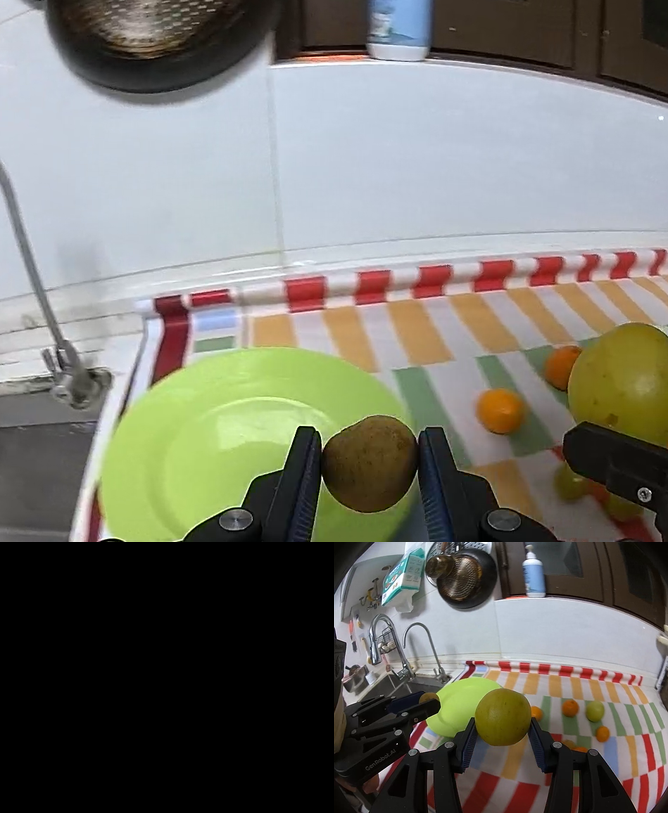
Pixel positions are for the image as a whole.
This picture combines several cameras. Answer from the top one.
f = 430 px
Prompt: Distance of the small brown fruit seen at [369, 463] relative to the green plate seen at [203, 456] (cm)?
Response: 21.7 cm

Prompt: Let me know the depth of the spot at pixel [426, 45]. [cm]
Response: 38.1 cm

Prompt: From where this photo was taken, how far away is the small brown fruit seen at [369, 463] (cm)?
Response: 10.2 cm

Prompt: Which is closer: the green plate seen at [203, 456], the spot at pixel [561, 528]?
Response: the spot at pixel [561, 528]

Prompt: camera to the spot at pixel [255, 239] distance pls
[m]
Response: 0.430 m

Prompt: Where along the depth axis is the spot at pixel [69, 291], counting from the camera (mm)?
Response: 411 mm

